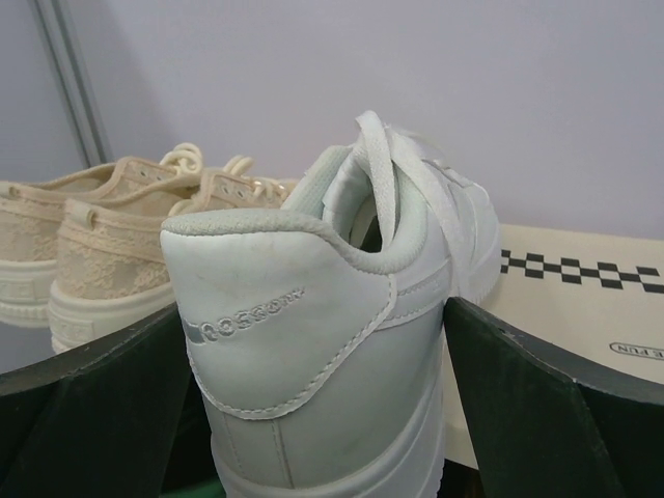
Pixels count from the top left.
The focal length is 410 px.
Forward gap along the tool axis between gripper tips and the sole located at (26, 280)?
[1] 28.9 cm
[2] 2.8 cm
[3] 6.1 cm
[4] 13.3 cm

3

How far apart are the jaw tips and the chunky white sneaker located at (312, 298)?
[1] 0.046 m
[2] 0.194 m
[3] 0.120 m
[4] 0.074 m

1

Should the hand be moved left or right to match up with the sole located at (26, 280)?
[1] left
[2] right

1

